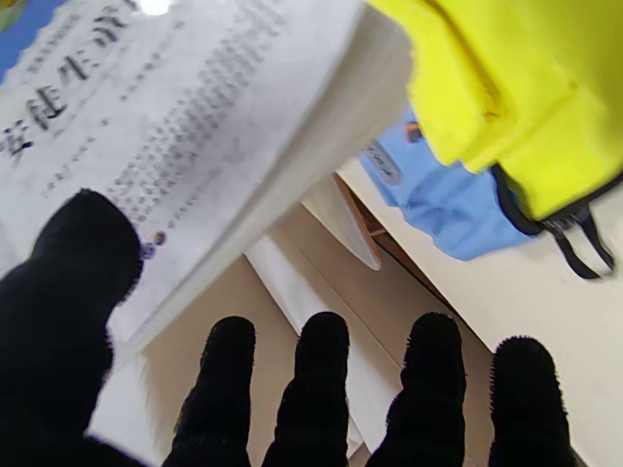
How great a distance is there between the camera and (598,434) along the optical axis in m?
0.365

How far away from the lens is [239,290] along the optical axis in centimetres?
63.7

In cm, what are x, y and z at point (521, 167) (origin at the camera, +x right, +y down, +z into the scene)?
(12.8, -4.0, 25.8)

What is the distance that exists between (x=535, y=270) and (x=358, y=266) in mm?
303

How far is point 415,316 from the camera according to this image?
553 millimetres

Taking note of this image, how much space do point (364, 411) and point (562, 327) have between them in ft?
0.742

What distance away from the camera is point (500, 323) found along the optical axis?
44.2 centimetres

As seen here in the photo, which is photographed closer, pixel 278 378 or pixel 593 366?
pixel 593 366

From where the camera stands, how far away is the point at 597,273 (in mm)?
281

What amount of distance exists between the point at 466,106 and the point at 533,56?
1.97 inches

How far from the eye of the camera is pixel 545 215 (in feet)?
0.868

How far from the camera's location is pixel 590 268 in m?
0.285

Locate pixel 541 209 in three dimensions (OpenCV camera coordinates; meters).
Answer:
(0.143, -0.015, 0.263)

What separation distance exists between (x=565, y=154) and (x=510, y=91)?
4.6cm

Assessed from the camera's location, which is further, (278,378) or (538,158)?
(278,378)

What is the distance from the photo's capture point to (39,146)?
15.2cm

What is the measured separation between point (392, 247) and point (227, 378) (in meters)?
0.535

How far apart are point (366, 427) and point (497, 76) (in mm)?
379

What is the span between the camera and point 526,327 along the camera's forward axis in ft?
1.309

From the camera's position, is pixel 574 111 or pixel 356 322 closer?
pixel 574 111

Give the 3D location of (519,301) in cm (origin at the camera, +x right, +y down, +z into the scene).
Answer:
(19.3, 6.3, 39.2)

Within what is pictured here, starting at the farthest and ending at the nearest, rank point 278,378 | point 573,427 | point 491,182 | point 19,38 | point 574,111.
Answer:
point 278,378
point 573,427
point 491,182
point 574,111
point 19,38

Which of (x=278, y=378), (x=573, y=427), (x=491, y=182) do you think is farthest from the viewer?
(x=278, y=378)
